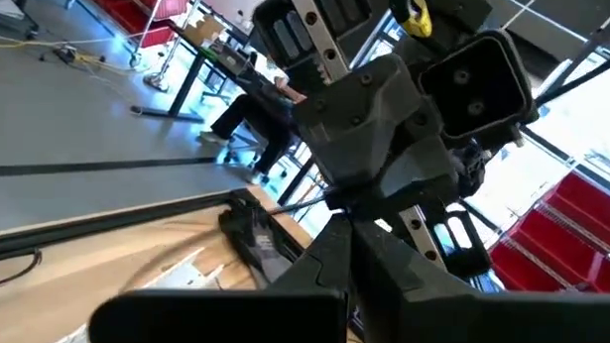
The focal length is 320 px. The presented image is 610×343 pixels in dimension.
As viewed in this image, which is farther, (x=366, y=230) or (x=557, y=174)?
(x=557, y=174)

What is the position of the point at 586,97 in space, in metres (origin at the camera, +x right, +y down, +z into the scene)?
(2.205, -0.579, 2.448)

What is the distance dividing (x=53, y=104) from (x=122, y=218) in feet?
7.511

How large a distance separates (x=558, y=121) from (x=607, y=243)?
3.309 ft

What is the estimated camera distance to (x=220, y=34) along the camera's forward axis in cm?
237.8

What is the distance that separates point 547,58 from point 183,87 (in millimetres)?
3031

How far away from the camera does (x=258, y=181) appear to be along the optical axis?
312.8 centimetres

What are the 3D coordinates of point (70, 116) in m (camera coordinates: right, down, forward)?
(-1.645, -0.387, 2.271)

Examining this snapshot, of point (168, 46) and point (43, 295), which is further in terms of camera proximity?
point (168, 46)

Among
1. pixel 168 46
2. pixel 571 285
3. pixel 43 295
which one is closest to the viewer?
pixel 43 295

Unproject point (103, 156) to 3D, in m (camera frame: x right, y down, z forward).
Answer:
(-1.333, -0.102, 2.139)

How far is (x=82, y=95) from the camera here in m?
2.569

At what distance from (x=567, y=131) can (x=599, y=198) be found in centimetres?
63.3

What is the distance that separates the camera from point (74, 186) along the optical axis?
181.8 cm

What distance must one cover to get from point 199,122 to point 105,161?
140.3 centimetres

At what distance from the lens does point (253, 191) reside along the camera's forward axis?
3.001 ft

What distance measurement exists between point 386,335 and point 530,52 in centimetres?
326.6

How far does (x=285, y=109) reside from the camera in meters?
2.242

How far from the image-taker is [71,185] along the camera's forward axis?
1809mm

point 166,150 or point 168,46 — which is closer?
point 166,150

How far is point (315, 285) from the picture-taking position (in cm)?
6.0

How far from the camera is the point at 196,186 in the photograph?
252.1 cm

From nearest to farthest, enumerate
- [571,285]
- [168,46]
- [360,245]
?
[360,245], [571,285], [168,46]
